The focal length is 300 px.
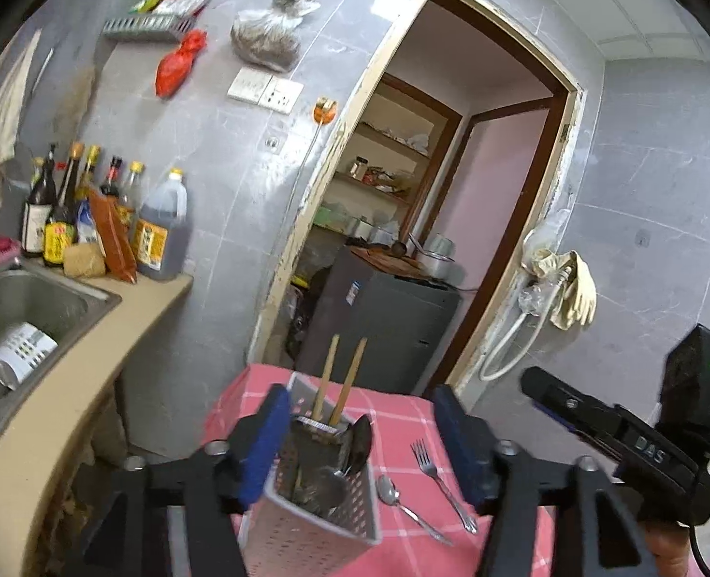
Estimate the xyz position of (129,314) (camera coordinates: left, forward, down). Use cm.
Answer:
(40.0, 41.7, 3.7)

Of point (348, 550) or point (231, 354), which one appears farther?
point (231, 354)

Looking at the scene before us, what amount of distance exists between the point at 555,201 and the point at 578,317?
432mm

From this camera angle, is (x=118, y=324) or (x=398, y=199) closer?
(x=118, y=324)

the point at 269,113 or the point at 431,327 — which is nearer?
the point at 269,113

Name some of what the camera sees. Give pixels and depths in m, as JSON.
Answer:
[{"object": "perforated utensil holder", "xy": [313, 518], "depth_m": 0.114}, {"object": "spoon", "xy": [386, 490], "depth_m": 0.308}, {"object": "dark ladle", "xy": [359, 443], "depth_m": 0.206}]

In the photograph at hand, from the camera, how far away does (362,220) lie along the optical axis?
82.97 inches

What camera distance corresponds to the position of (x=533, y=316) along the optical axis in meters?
0.85

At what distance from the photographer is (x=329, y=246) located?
6.739 feet

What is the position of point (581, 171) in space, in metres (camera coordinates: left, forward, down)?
(-0.857, 0.830, -0.474)

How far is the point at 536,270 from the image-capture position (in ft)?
2.77

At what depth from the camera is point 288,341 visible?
180.0 cm

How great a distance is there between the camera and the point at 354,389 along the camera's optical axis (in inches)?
20.34

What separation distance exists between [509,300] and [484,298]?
0.353 ft

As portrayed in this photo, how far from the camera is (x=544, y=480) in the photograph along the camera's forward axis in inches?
2.49

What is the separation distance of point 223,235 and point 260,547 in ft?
2.23

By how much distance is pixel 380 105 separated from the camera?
1878mm

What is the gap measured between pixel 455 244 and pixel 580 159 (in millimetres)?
888
